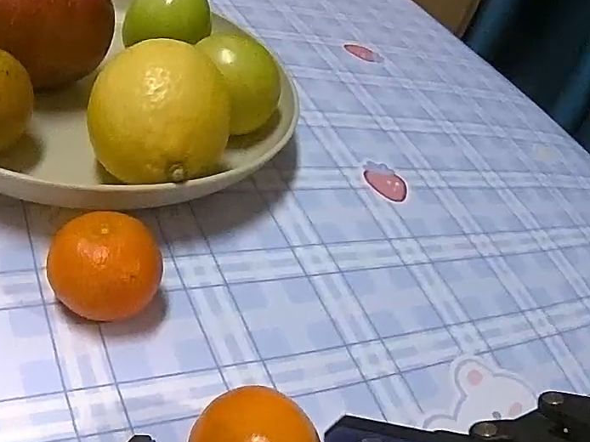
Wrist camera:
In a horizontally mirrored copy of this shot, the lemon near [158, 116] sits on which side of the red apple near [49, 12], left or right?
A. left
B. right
A. left

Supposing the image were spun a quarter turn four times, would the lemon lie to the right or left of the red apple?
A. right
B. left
A. right

